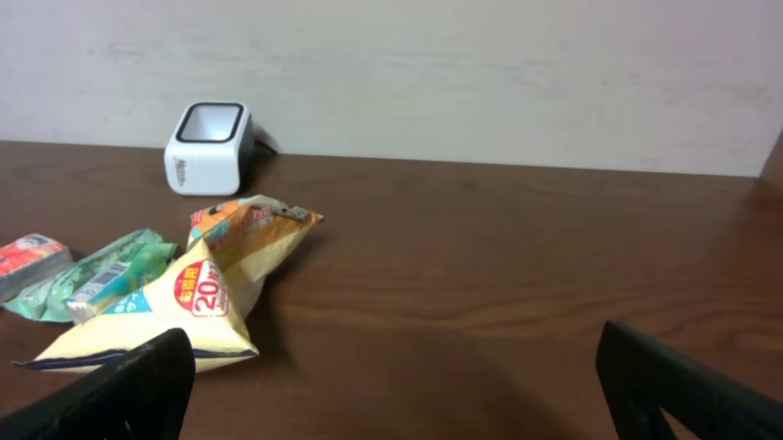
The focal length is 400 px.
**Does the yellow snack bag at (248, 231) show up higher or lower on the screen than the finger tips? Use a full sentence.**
In the image, the yellow snack bag at (248, 231) appears higher than the finger tips.

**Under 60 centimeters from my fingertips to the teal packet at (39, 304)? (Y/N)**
Y

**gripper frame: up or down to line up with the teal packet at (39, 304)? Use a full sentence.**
In the gripper's own frame, pointing straight at the teal packet at (39, 304) requires the gripper to move down.

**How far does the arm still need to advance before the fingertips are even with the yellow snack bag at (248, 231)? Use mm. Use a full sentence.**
Along the tool axis, the yellow snack bag at (248, 231) sits beyond the tool tip by 206 millimeters.

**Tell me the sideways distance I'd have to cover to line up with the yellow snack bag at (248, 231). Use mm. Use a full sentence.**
The lateral move that lines the hand up with the yellow snack bag at (248, 231) is 110 millimeters to the left.

